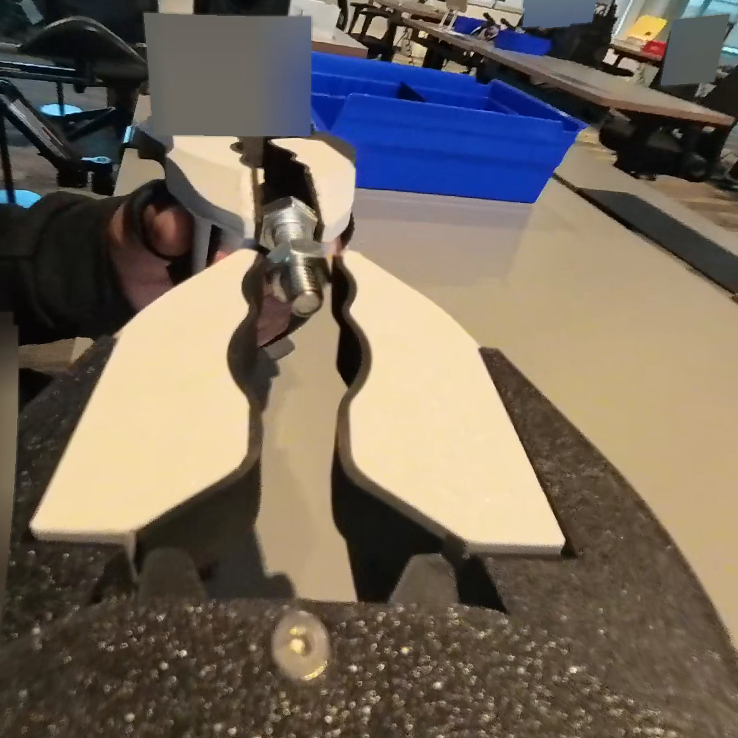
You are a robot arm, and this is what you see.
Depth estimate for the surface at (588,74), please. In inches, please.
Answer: 111.2
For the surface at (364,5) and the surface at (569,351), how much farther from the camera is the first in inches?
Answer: 133.8
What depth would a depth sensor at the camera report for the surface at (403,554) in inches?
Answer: 3.0
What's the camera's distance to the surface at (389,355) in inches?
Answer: 3.6
